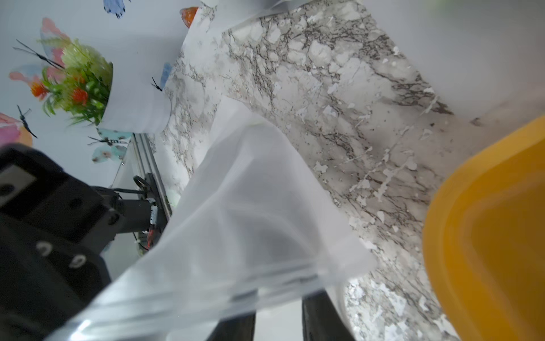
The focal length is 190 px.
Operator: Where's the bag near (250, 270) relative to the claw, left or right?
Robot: left
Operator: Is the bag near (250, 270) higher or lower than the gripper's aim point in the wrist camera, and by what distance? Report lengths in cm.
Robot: up: 0.9 centimetres
